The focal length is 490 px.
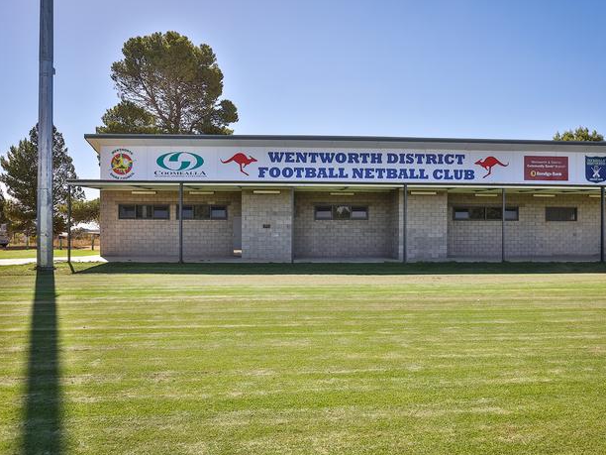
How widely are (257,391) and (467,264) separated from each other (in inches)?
643

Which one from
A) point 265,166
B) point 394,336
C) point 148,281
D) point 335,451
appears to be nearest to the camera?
point 335,451

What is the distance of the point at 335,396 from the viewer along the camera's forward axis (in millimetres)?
4488

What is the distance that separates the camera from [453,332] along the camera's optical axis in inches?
279

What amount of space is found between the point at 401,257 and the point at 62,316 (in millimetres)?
16200

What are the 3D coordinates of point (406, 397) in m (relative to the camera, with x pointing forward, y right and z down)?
(4.45, 0.93, 1.52)

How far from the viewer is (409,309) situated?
29.7ft

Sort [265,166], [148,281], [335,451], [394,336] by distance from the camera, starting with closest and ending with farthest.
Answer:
[335,451] → [394,336] → [148,281] → [265,166]

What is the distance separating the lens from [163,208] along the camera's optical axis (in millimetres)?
23762

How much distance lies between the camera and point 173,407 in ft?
13.7

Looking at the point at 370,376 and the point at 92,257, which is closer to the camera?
the point at 370,376

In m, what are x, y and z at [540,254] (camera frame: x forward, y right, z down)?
(24.99, 11.98, 1.35)

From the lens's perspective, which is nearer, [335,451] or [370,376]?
[335,451]

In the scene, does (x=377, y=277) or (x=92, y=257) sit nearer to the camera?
(x=377, y=277)

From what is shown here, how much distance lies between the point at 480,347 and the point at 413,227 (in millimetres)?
16396

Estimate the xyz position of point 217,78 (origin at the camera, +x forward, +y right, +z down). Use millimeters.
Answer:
(43081, -7491, -12989)

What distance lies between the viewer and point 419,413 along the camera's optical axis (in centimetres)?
407

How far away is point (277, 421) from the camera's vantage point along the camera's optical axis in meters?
3.92

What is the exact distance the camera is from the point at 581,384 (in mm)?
4813

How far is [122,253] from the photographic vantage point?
77.3ft

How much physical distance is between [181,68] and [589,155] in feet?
103

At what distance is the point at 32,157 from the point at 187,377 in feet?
162

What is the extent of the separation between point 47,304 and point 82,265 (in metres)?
9.84
